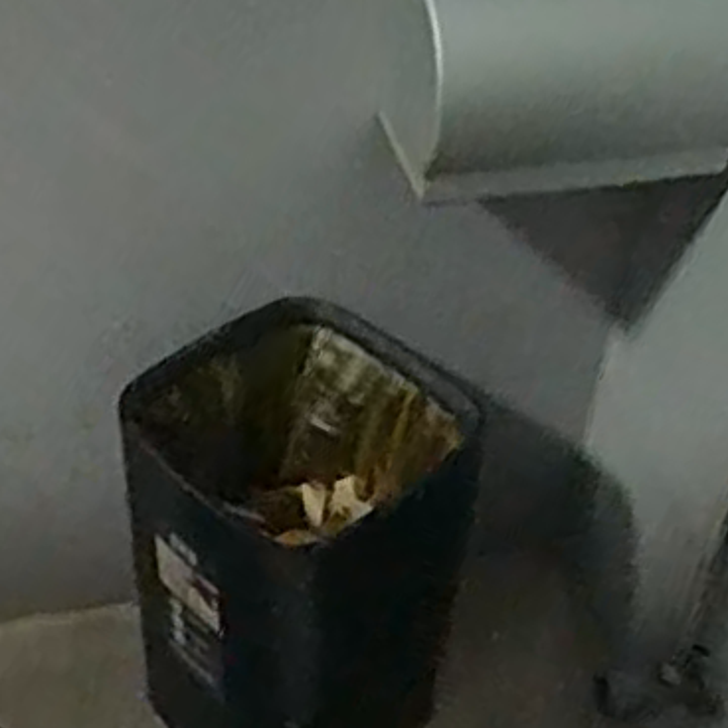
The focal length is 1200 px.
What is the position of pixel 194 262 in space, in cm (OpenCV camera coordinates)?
(-12.5, -7.5, 88.5)

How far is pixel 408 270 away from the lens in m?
0.910

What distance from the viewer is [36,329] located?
0.848 meters

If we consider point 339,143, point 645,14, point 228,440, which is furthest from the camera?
point 228,440

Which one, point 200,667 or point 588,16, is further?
point 200,667

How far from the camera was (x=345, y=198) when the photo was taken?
0.875 metres

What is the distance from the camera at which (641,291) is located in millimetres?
961

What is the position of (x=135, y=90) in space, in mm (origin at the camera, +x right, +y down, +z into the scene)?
(-156, -187, 822)

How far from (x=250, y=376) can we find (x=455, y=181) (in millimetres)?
225

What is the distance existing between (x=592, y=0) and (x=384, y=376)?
29.3 centimetres

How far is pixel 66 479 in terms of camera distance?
2.999ft

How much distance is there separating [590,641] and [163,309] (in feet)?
1.336

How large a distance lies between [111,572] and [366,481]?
9.08 inches

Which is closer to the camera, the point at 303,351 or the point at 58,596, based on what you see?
the point at 303,351

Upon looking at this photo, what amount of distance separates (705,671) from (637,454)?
24.5 centimetres

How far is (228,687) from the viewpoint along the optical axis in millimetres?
851

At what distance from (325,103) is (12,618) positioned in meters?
0.518

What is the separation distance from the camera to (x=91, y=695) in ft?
3.231

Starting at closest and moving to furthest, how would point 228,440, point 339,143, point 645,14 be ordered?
point 645,14 < point 339,143 < point 228,440

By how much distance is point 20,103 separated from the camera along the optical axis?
2.510ft

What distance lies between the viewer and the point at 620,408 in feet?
3.450

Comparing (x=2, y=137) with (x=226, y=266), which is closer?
(x=2, y=137)

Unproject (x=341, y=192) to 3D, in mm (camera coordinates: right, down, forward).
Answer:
(-17, -124, 873)
